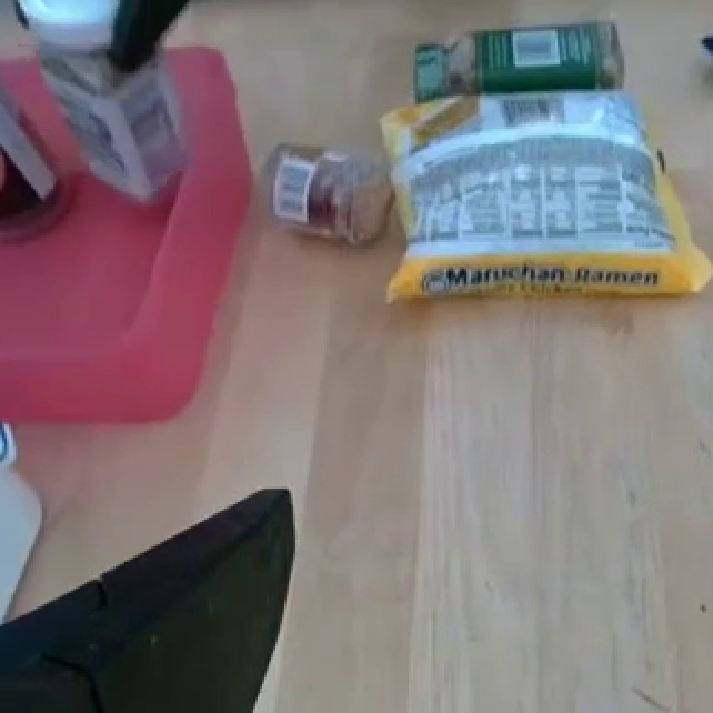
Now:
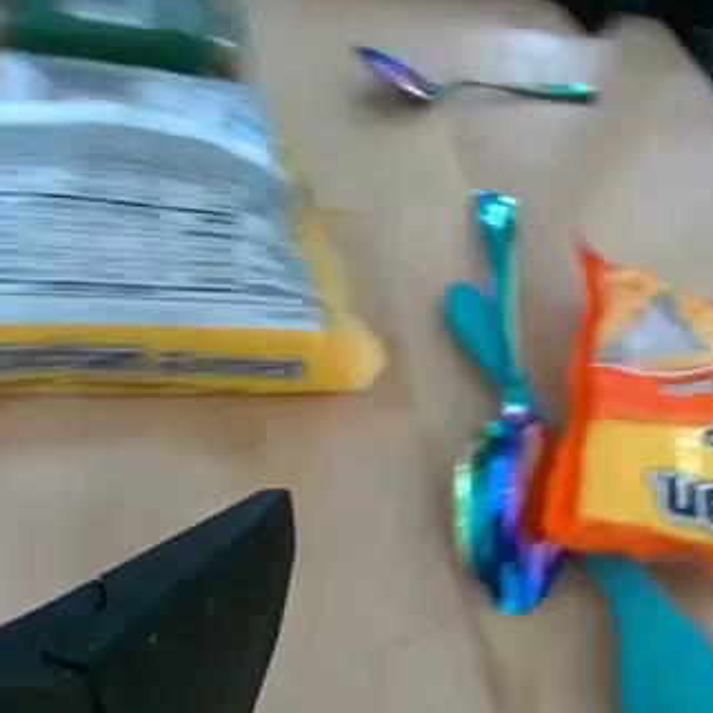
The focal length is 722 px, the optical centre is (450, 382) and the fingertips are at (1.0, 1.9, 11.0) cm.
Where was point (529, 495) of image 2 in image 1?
out of view
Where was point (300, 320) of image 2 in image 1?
[658, 247]
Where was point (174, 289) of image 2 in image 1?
[585, 232]
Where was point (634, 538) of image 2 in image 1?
out of view
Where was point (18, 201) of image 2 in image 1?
[501, 186]
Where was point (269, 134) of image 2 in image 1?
[637, 123]
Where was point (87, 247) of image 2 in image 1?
[538, 210]
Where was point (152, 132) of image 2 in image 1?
[567, 137]
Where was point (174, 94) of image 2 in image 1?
[579, 107]
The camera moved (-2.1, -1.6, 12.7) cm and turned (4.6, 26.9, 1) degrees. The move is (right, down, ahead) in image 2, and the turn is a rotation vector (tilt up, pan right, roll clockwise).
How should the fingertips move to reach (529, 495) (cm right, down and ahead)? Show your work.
Same point in image 1: out of view, so can't triangulate
Depth: about 19.8 cm
Right of the camera = (x - centre x) * depth / focal length = (529 - 450) * 19.8 / 722 = 2.2 cm
Down from the camera = (y - centre y) * depth / focal length = (495 - 382) * 19.8 / 722 = 3.1 cm
Offset = (right, down, depth) - fingertips = (2.2, 3.1, 19.8) - (1.0, 1.9, 11.0) = (1.2, 1.2, 8.8) cm
Is that point where the fingertips would close? no
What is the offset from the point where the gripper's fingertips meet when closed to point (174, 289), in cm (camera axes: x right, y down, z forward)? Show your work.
Same point in image 1: (585, 232)
Lens distortion: too large to triangulate
Depth: about 18.3 cm
Right of the camera = (x - centre x) * depth / focal length = (174 - 450) * 18.3 / 722 = -7.0 cm
Down from the camera = (y - centre y) * depth / focal length = (289 - 382) * 18.3 / 722 = -2.4 cm
Offset = (right, down, depth) - fingertips = (-7.0, -2.4, 18.3) - (1.0, 1.9, 11.0) = (-8.0, -4.3, 7.3) cm
Is that point where the fingertips would close? no
